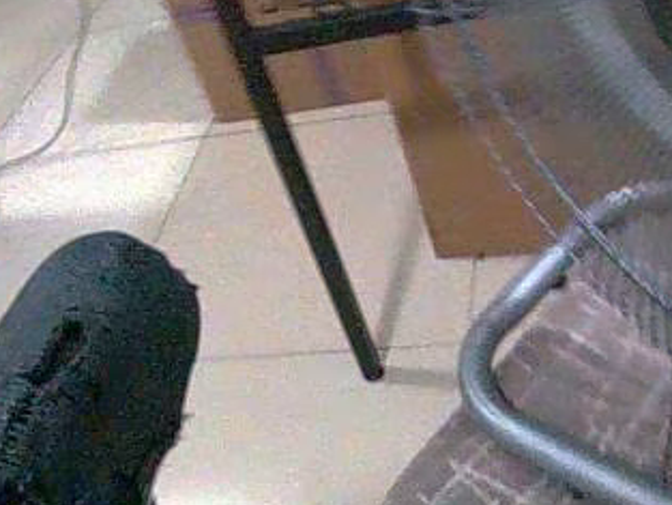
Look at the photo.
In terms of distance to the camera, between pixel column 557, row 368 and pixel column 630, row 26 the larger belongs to pixel column 557, row 368.
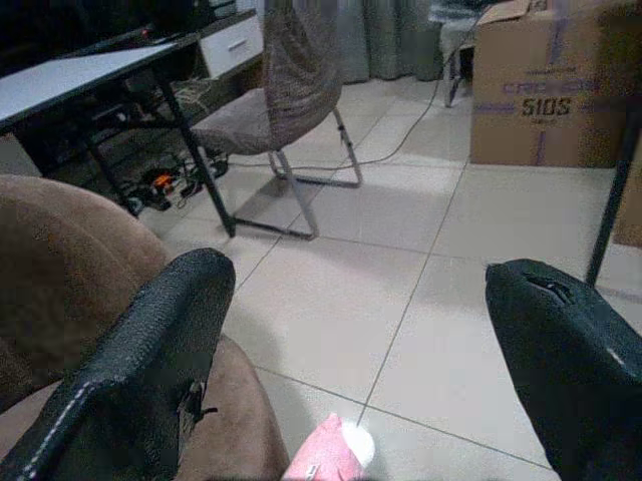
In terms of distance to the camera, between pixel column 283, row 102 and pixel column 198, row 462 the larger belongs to pixel column 283, row 102.
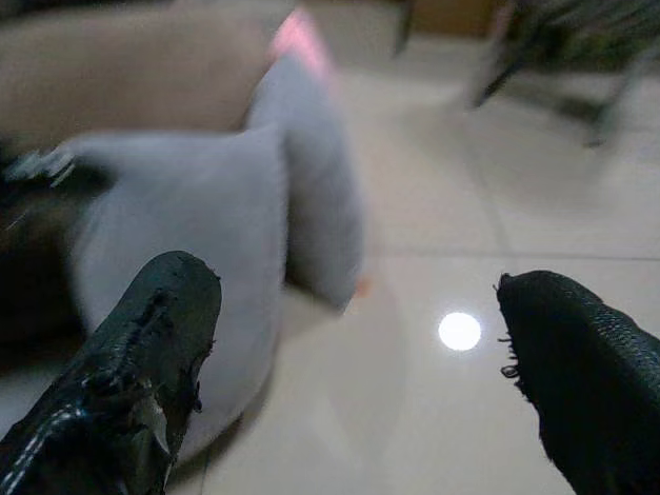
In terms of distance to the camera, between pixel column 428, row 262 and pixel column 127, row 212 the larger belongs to pixel column 428, row 262.
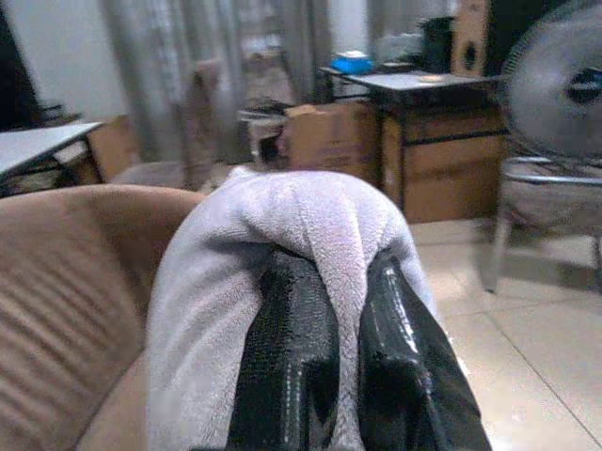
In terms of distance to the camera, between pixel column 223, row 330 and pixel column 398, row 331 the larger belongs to pixel column 223, row 330.
